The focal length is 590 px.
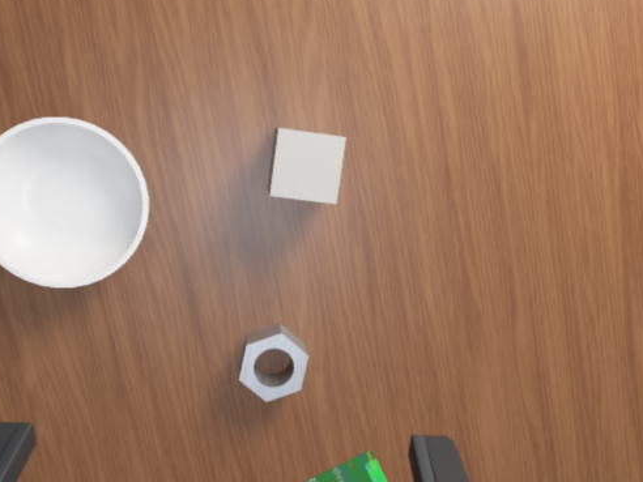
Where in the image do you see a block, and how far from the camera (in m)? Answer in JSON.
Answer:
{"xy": [305, 166], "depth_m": 0.327}

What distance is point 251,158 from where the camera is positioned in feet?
1.180

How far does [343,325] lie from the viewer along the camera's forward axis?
1.273ft

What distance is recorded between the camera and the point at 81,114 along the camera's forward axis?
341 millimetres

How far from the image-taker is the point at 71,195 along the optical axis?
345 millimetres

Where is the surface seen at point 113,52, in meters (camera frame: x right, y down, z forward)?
(-0.122, -0.110, 0.337)

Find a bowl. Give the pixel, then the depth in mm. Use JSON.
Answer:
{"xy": [59, 201], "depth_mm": 345}

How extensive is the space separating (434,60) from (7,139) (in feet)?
0.828

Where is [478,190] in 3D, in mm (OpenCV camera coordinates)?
(101, -33, 383)

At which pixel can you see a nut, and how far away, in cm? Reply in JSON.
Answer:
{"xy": [280, 379], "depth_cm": 37.7}

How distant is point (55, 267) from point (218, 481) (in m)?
0.176

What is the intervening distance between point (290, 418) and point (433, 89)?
0.231 metres

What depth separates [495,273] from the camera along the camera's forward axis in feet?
1.298

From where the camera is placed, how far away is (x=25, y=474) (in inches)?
14.89

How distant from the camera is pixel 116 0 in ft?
1.088

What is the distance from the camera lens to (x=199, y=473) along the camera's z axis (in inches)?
15.51

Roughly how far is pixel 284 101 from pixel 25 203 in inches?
6.47
